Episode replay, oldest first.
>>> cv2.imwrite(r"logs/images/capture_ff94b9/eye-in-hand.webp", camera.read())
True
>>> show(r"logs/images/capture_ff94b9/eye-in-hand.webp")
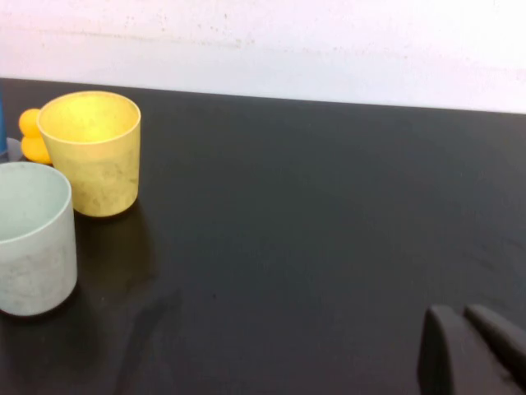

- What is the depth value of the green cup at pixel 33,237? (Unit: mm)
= 326
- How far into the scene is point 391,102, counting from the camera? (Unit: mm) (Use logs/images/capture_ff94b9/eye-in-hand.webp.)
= 707
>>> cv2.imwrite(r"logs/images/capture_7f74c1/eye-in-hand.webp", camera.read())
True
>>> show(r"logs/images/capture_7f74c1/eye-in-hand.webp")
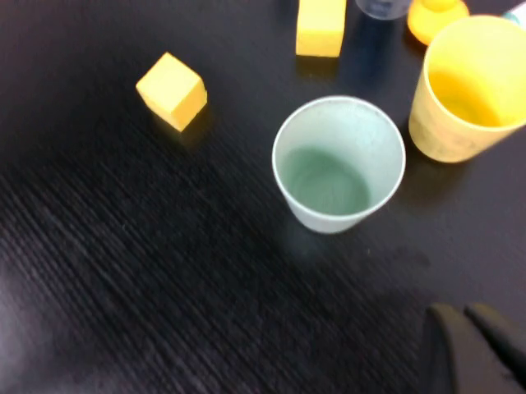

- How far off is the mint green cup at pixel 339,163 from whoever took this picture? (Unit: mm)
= 402
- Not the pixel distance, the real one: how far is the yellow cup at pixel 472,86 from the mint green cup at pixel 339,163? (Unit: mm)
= 130
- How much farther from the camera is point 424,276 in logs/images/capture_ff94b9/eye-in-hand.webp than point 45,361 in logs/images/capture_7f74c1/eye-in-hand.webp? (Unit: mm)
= 74
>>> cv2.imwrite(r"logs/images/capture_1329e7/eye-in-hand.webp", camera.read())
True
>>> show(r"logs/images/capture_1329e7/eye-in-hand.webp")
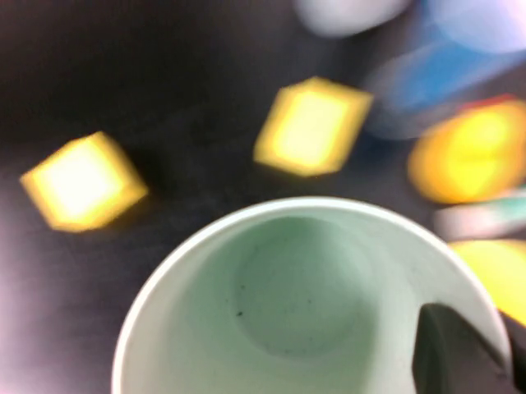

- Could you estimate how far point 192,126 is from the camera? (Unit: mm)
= 312
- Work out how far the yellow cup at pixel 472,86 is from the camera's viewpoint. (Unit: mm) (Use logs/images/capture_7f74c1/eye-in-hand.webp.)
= 414
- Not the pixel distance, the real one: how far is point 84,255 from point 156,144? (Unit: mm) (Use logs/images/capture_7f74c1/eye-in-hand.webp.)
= 108
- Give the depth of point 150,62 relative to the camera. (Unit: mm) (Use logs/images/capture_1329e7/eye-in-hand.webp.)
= 316
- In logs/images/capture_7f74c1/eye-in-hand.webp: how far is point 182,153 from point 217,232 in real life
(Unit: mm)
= 77
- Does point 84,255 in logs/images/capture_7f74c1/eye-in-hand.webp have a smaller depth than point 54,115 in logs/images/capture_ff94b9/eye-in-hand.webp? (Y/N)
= Y.
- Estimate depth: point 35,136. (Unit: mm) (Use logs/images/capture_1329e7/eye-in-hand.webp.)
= 310
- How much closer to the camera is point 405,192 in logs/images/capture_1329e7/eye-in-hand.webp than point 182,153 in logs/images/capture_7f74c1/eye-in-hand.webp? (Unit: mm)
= 114
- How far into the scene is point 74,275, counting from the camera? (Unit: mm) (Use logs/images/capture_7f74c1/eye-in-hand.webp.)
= 390
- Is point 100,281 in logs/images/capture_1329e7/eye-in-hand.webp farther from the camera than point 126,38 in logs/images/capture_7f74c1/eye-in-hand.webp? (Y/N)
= N.
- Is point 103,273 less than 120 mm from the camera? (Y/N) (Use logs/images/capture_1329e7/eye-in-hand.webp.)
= N.
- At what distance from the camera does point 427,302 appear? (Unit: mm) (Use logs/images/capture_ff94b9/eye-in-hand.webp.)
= 423
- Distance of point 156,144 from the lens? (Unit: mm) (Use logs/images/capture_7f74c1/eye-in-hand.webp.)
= 425
